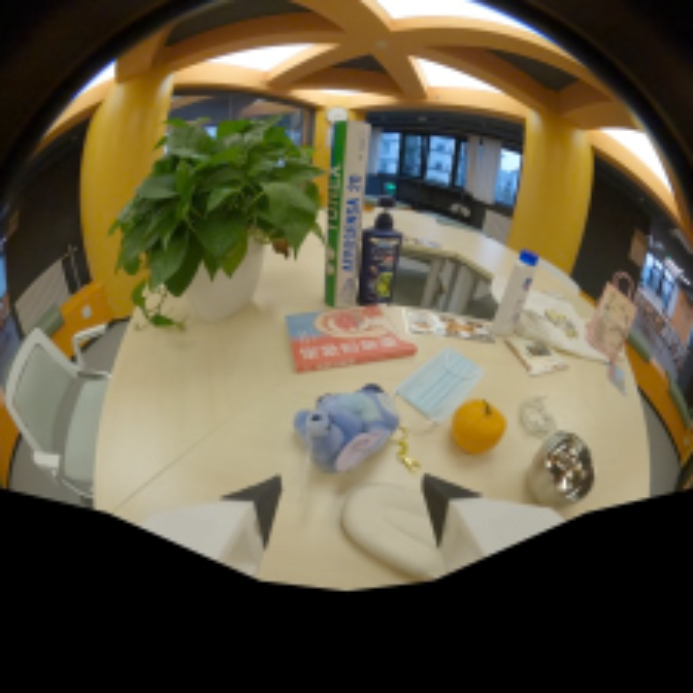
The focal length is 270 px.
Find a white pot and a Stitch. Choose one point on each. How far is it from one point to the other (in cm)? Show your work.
White pot: pixel (218, 289), depth ~ 44.4 cm
Stitch: pixel (348, 425), depth ~ 27.2 cm
Gap in the image plane ~ 30.0 cm
Depth gap = 44.4 - 27.2 = 17.2 cm
Straight-line distance = sqrt(gap in the image plane**2 + depth gap**2) = sqrt(30.0**2 + 17.2**2) = 34.6 cm
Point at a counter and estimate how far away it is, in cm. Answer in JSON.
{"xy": [202, 419], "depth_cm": 32.5}
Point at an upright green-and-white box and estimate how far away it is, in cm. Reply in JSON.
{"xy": [344, 205], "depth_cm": 43.4}
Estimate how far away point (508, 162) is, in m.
3.174
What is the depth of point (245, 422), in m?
0.331
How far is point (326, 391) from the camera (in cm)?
38.8
